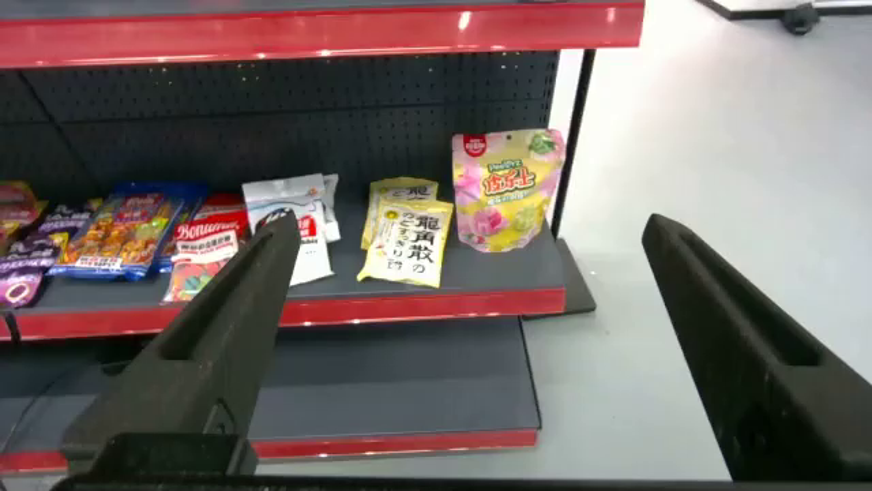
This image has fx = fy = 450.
### Do you have the pink-green pouch in sight? (Y/N)
Y

